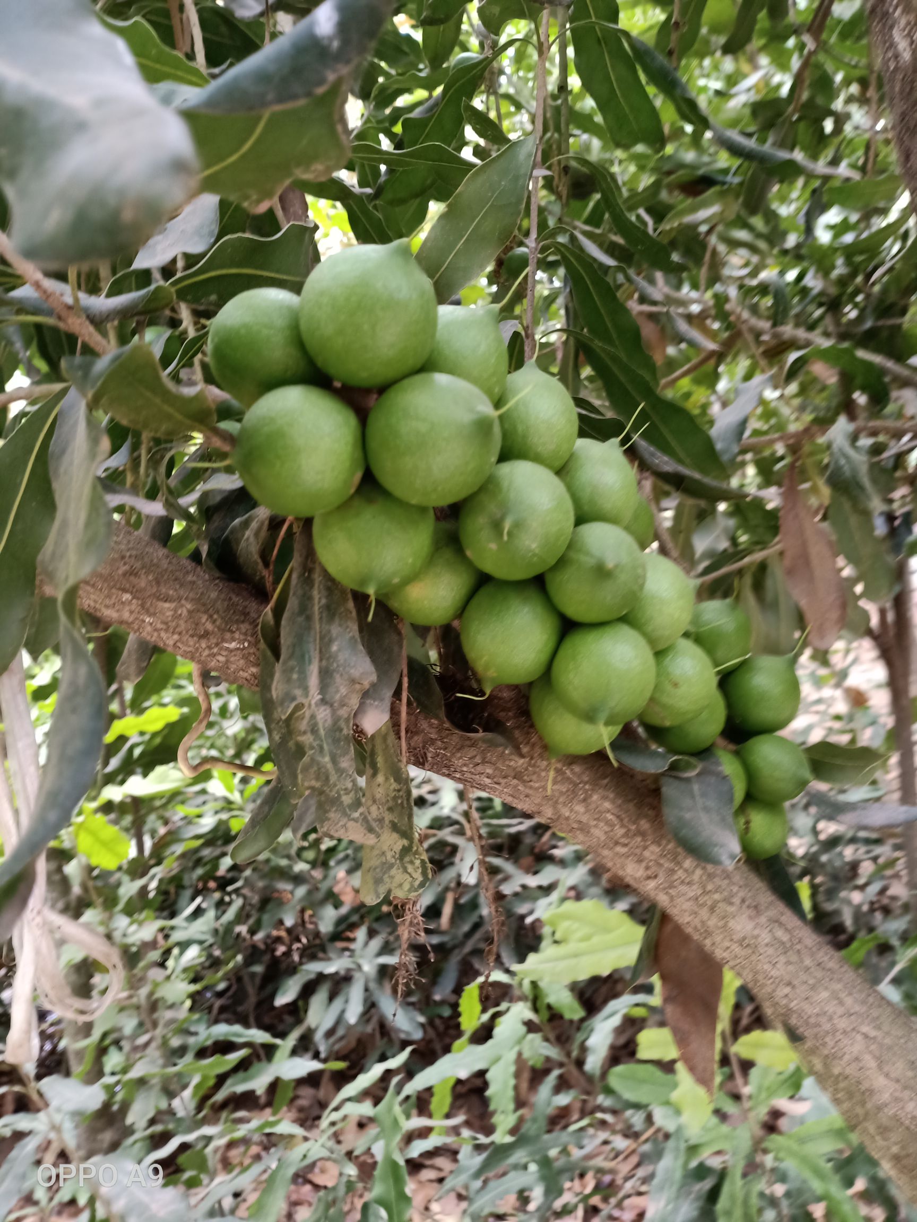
* **breadth of the wilted hanging leaf at 322,696:** 0.9 inches
* **true width of the round green fruit at 368,314:** 1.1 inches
* **the cluster of green macadamia nuts compared to the thin twig at 536,181, nearer:** the cluster of green macadamia nuts
* **the cluster of green macadamia nuts end-to-end length:** 6.7 inches
